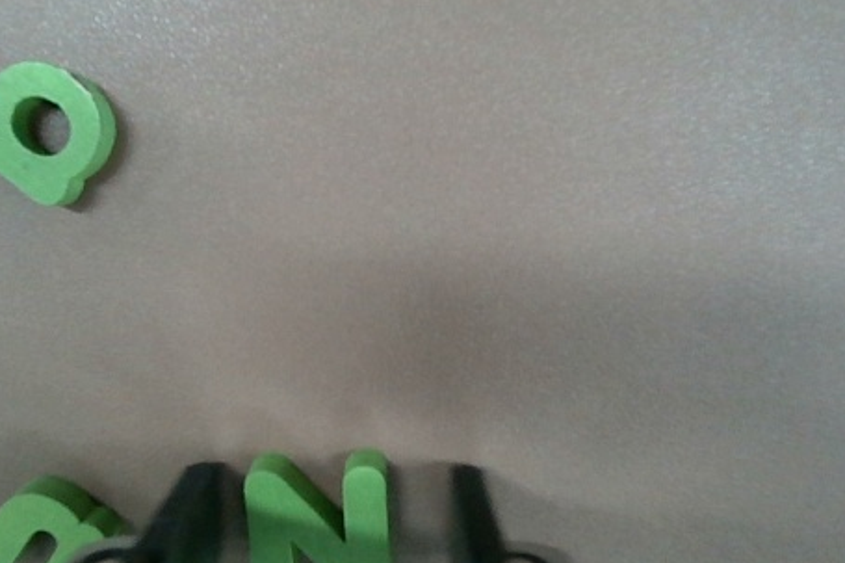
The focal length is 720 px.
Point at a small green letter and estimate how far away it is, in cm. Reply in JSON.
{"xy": [294, 519], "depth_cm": 14.8}
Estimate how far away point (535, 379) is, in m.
0.151
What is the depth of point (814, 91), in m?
0.142
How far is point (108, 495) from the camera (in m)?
0.157
